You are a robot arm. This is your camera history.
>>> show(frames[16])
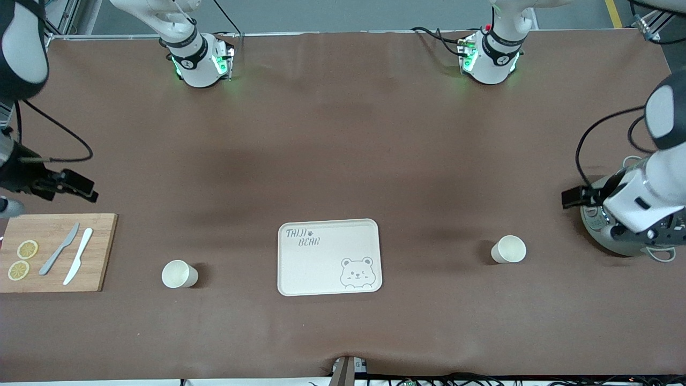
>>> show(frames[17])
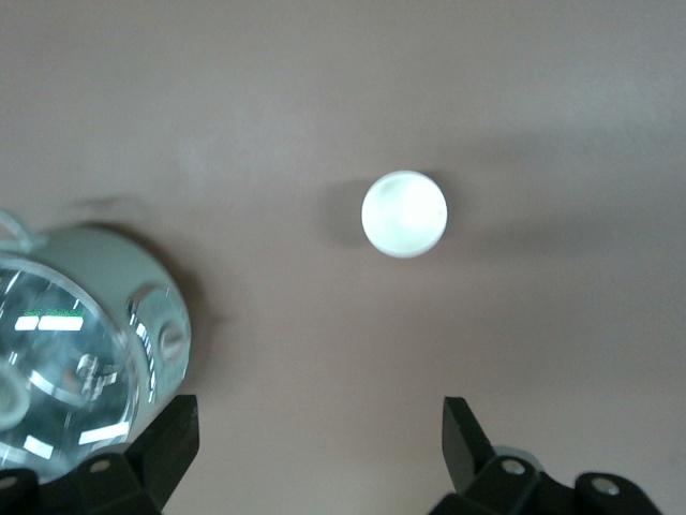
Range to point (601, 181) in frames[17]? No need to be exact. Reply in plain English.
Point (601, 181) in frames[17] sits about 0.44 meters away.
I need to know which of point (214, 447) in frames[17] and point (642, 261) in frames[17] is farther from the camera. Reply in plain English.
Looks like point (214, 447) in frames[17].
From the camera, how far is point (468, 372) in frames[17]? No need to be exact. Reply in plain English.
I'd say 0.50 meters.
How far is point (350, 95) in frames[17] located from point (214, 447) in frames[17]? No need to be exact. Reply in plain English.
It comes to 0.48 meters.
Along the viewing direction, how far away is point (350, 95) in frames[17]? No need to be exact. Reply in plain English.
0.44 meters from the camera.
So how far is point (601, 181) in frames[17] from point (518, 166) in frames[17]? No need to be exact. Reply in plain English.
Approximately 0.09 meters.
